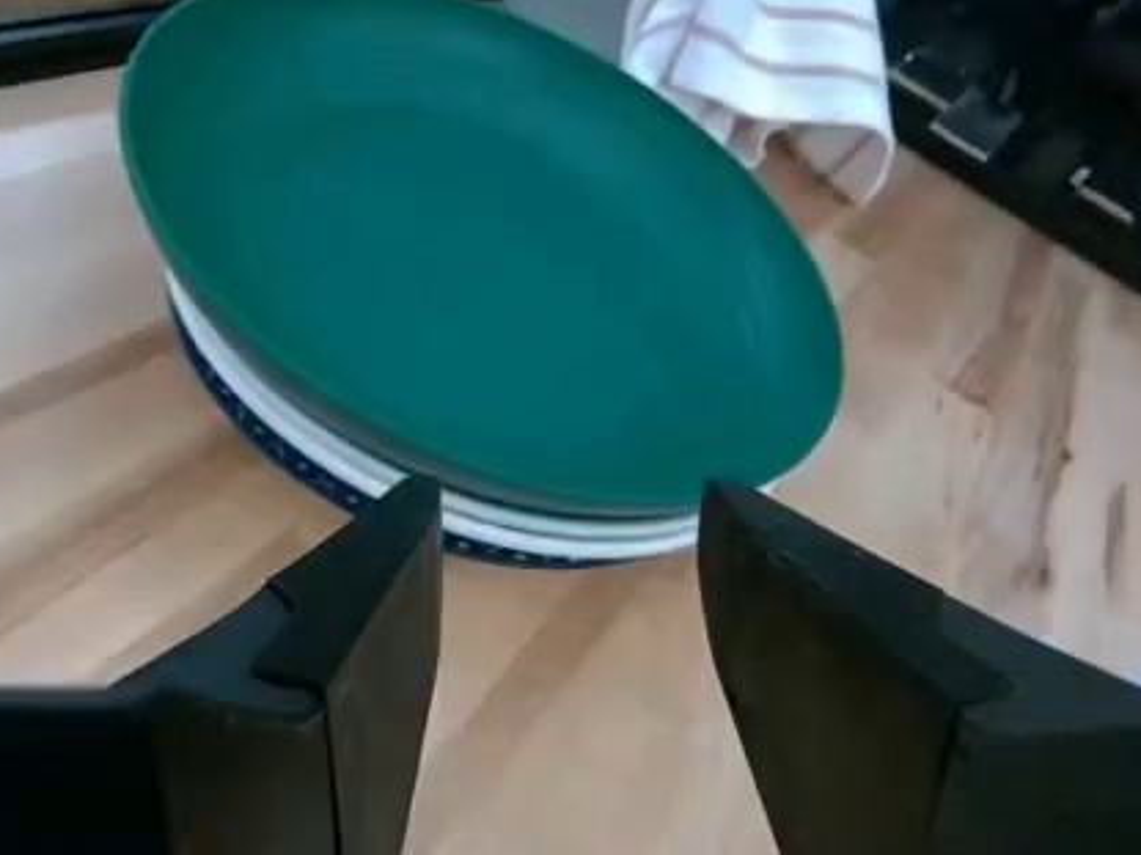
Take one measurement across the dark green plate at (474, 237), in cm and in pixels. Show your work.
Actual size ≈ 23.5 cm
Edges: (125, 74), (826, 424)
Apparent size = √((826 − 125)² + (424 − 74)²) = 784 px
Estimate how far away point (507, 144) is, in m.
0.379
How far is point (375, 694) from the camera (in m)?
0.071
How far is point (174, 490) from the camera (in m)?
0.255
